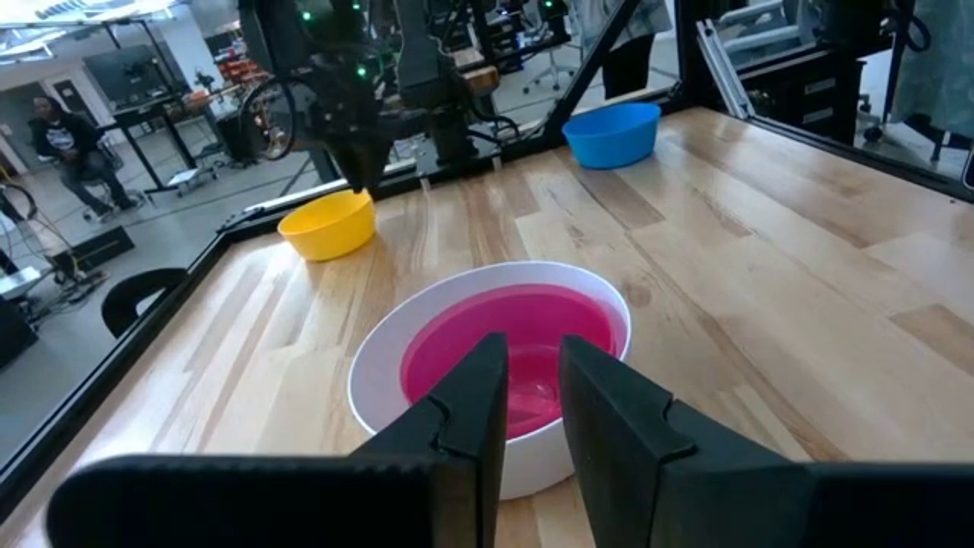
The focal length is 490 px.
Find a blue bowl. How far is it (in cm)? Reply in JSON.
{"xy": [606, 146], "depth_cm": 57.2}
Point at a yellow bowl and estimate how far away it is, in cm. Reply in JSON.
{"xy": [329, 227], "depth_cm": 54.9}
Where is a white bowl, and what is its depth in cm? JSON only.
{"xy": [539, 466], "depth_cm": 22.5}
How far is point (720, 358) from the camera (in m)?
0.290
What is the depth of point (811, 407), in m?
0.246
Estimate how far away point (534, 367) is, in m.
0.308
